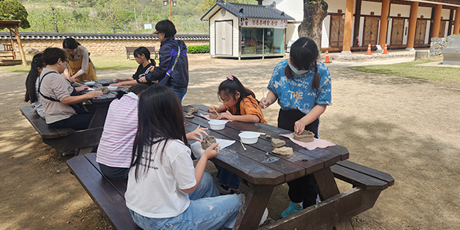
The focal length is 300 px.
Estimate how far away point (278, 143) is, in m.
2.075
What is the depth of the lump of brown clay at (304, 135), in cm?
218.0
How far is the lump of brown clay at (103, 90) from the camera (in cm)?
442.8
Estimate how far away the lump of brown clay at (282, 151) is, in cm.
196.5
